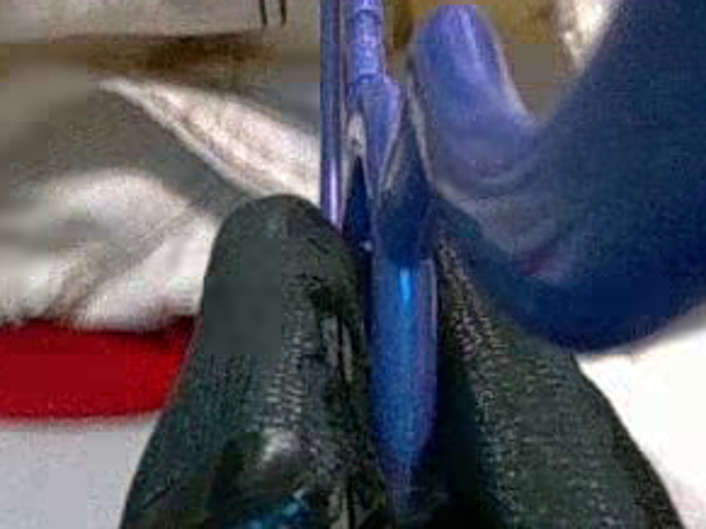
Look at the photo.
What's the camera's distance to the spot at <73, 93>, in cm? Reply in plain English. That's 26.5 cm.
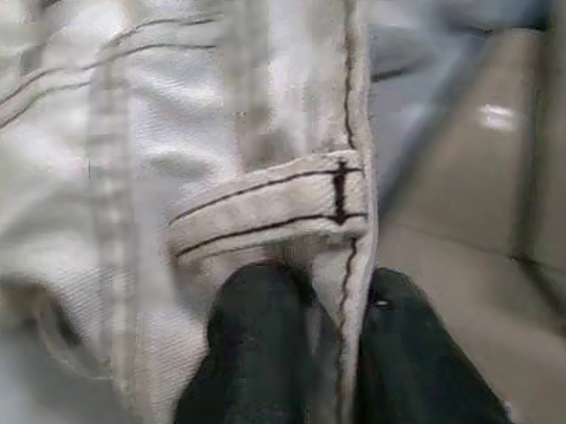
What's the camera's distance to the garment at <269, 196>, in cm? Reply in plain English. That's 8.9 cm.
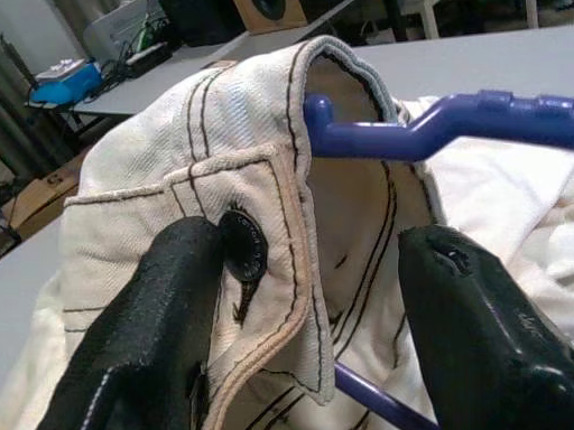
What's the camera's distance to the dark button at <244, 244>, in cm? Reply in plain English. That's 9.6 cm.
